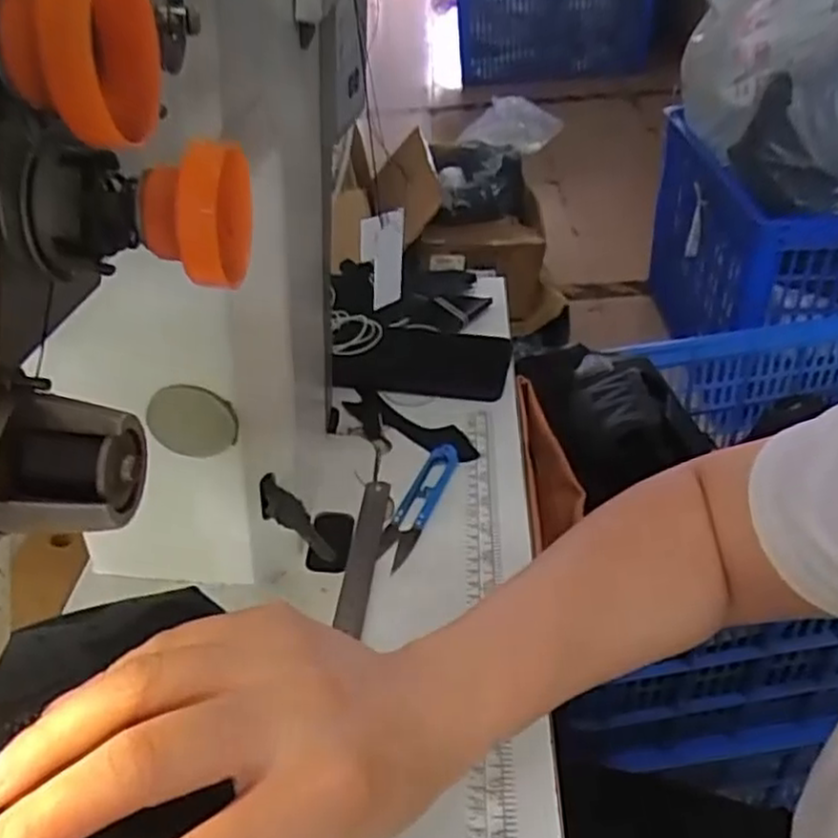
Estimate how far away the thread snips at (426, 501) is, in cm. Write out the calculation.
Edge pixels: (456, 450), (391, 570)
Real size: about 9.8 cm
Apparent size = sqrt((456 - 391)^2 + (570 - 450)^2) = 136 px
Focal length: about 740 px
Depth = focal length * real size / apparent size = 740 * 9.8 / 136 = 53.3 cm
